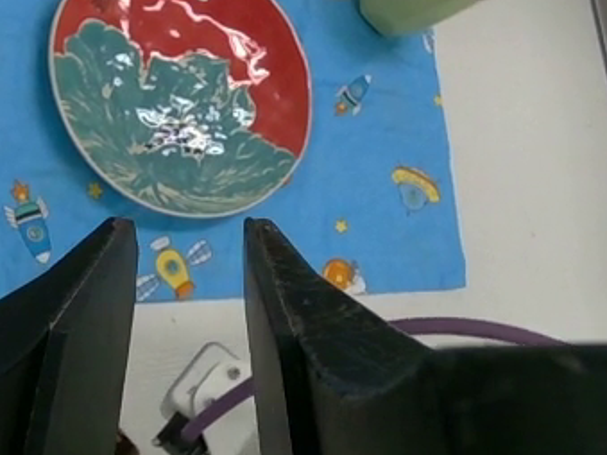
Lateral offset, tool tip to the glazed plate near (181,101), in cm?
About 1.7 cm to the left, I think.
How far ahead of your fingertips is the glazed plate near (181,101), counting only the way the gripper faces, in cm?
28.6 cm or so.
